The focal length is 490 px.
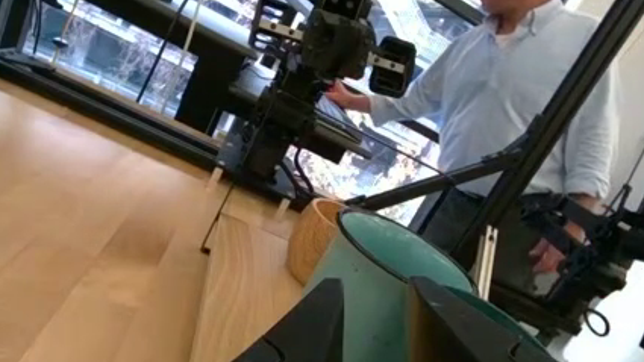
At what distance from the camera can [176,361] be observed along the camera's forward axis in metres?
0.34

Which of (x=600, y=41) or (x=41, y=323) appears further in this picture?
(x=600, y=41)

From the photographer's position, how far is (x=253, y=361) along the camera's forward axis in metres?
0.07

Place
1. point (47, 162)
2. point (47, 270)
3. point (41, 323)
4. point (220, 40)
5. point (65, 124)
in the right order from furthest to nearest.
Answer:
point (220, 40), point (65, 124), point (47, 162), point (47, 270), point (41, 323)

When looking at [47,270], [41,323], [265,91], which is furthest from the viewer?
[265,91]

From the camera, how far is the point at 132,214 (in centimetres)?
49.9

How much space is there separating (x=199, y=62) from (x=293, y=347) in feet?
3.56

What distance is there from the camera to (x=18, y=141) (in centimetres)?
51.9

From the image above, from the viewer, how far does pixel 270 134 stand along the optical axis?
2.368 feet

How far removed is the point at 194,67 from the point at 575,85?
753 mm

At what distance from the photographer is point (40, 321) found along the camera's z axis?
314 millimetres

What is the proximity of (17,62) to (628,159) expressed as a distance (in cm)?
337.1

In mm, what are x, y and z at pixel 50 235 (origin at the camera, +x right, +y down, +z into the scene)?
(-223, 45, 403)

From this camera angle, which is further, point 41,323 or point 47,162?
point 47,162

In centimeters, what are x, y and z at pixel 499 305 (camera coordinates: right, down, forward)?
(31.3, 22.0, 84.7)

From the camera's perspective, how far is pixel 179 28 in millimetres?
1052

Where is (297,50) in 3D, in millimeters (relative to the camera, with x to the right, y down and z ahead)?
(-27, -144, 555)

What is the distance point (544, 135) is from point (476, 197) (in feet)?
0.54

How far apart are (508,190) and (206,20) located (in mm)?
767

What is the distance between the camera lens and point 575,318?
34.69 inches

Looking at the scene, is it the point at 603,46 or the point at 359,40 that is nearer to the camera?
the point at 359,40

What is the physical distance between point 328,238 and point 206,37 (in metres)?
0.77

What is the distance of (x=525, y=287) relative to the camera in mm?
910
